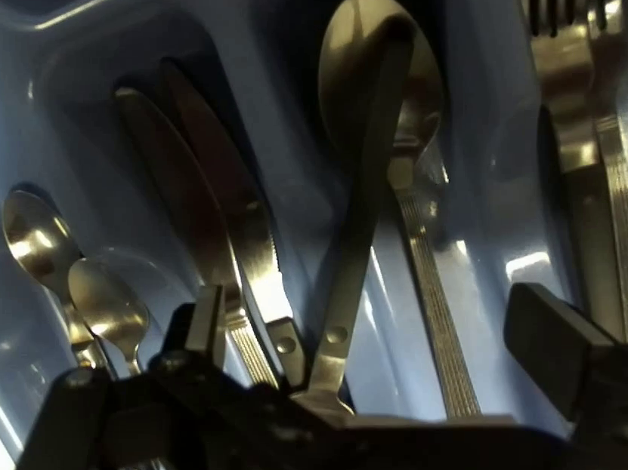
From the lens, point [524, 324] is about 15.3 centimetres away.
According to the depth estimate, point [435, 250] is 20.2 centimetres from the camera.
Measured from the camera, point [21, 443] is 19.8 centimetres away.
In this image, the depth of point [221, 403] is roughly 9.5 centimetres.
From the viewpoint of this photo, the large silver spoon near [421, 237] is 19.9 centimetres away.
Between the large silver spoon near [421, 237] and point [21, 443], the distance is 17.9 centimetres.
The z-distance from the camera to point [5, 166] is 20.3 centimetres.
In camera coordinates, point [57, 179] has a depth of 19.5 centimetres.
